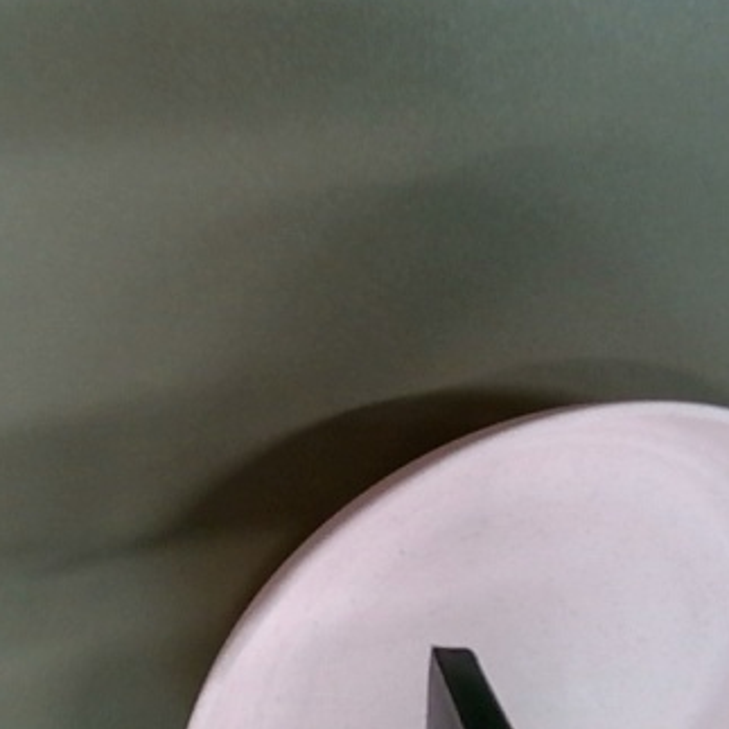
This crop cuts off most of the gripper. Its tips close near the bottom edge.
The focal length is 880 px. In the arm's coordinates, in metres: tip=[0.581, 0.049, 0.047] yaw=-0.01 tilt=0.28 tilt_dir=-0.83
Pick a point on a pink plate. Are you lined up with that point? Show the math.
Pink plate: pixel (583, 619)
Where the gripper would land: (163, 560)
Offset right in the picture ≈ 0.114 m
Offset up in the picture ≈ -0.029 m
Picture right, in the arm's axes = (cos(yaw), sin(yaw)) = (cos(-0.01), sin(-0.01)) = (1.000, -0.010)
Picture up, in the arm's axes = (-sin(yaw), cos(yaw)) = (0.010, 1.000)
Move = offset right × picture right + offset up × picture up = 0.114 × (1.000, -0.010) + (-0.029) × (0.010, 1.000) = (0.114, -0.030) m
Target = tip + move = (0.581, 0.049) + (0.114, -0.030) = (0.695, 0.019) m
Distance to move = √(0.114² + (-0.030)²) = 0.118 m
Lined up (within 0.02 m)? 0.118 ≥ 0.02, so no
